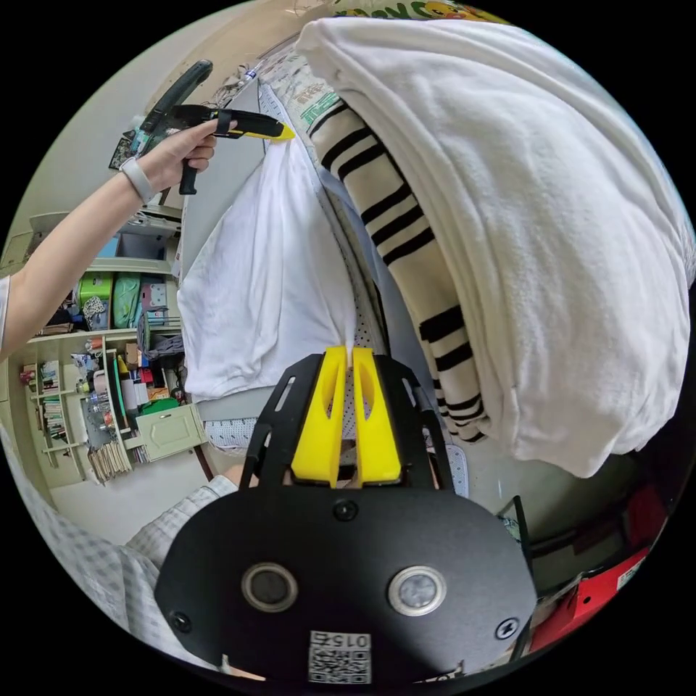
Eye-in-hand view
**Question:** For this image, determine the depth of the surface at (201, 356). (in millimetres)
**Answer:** Approximately 383 millimetres.

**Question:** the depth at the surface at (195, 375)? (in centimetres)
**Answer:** Approximately 39.4 centimetres.

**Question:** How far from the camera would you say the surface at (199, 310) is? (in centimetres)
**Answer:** Approximately 38.1 centimetres.

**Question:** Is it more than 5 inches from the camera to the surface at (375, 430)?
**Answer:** No.

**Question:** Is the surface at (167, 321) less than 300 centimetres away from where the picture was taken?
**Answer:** Yes.

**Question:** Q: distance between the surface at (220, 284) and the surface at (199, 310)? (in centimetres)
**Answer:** Approximately 11.2 centimetres.

